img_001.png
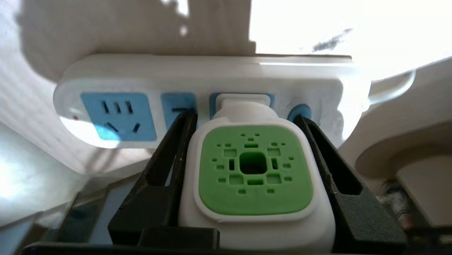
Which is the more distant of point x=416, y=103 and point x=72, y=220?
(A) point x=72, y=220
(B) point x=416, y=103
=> (A)
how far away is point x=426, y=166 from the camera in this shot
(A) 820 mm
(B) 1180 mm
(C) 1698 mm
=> (B)
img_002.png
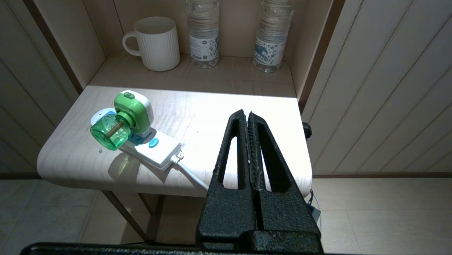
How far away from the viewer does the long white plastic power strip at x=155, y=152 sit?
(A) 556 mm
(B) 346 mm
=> (B)
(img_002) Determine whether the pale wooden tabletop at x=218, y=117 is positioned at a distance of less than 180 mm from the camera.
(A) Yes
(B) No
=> (B)
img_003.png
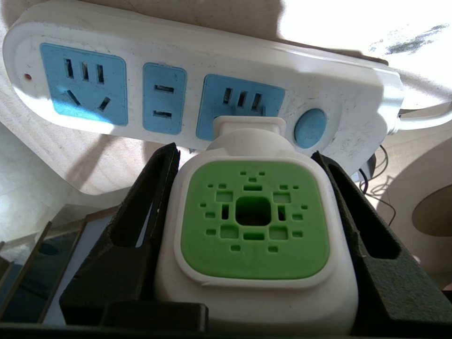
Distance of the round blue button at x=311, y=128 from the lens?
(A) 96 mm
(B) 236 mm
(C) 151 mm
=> (C)
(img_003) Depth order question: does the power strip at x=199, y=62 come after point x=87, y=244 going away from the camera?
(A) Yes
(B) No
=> (B)
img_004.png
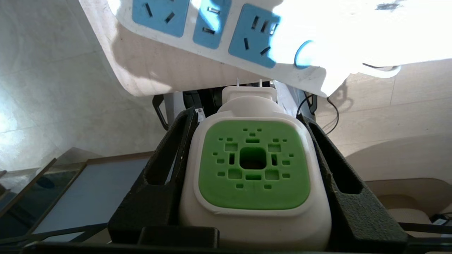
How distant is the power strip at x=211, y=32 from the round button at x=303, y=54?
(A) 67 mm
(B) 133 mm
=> (A)
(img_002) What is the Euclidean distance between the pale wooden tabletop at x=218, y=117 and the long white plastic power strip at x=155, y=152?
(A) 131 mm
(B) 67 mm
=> (A)
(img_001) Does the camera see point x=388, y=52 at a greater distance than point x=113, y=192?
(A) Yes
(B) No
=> (B)
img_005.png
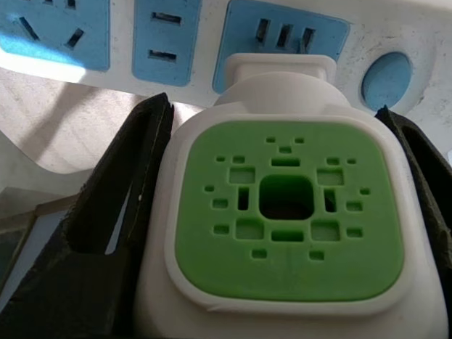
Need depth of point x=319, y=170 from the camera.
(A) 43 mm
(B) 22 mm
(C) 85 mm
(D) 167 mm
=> (C)
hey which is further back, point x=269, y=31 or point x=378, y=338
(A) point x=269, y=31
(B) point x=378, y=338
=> (A)
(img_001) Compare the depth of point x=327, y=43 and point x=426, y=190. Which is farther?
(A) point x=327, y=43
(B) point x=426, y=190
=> (B)
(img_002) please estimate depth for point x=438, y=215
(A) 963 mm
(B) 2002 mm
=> (A)
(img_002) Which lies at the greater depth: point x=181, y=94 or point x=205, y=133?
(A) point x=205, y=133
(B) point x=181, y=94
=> (B)
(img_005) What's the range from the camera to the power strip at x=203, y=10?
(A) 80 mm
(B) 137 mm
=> (B)
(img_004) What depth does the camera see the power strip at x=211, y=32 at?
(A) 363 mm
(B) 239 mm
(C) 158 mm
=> (C)
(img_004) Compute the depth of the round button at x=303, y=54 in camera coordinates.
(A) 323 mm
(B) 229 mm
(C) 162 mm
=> (C)
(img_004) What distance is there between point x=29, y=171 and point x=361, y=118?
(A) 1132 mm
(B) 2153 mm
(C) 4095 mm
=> (B)
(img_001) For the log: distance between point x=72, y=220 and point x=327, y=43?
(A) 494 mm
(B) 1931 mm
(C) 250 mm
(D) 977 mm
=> (B)
